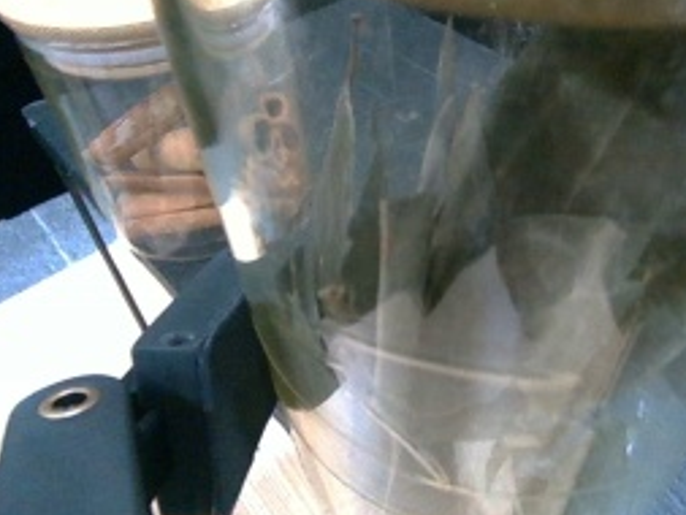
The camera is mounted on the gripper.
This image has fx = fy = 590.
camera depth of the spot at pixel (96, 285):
509 mm
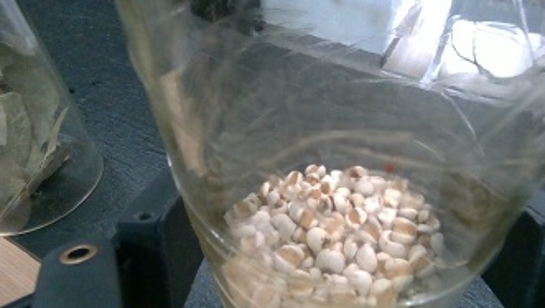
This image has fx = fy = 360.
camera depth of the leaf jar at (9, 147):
149 mm
